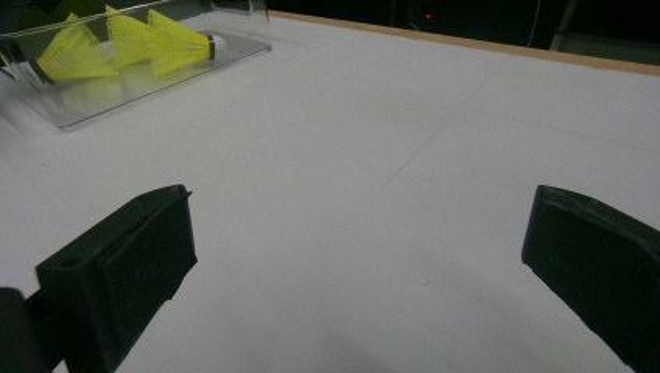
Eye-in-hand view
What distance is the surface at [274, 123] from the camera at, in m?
0.272m

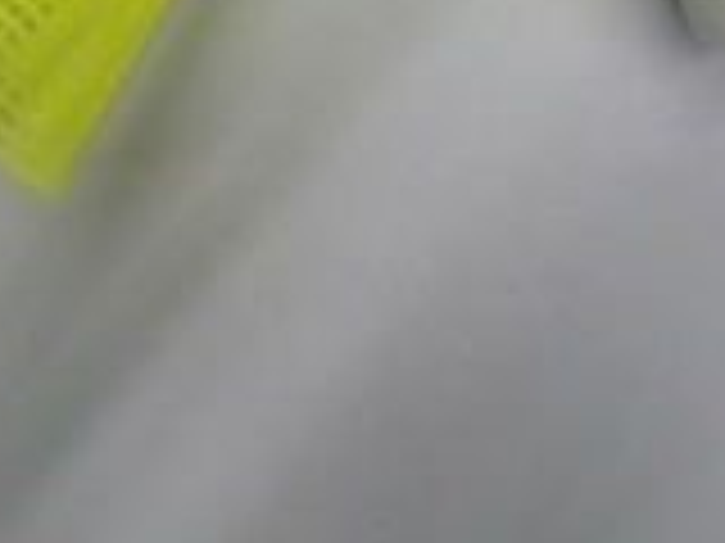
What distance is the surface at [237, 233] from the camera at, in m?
0.176m

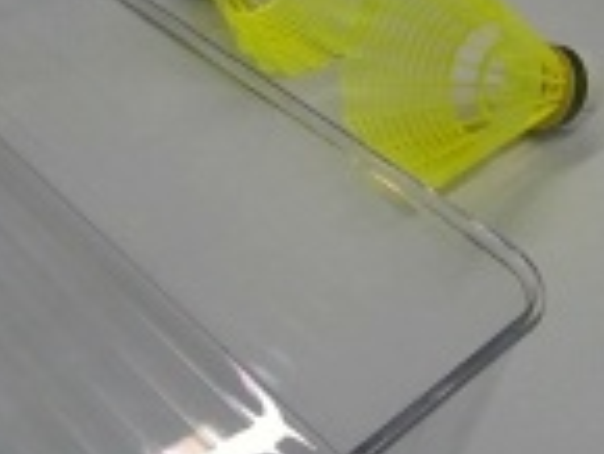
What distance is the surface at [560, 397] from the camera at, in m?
0.220m

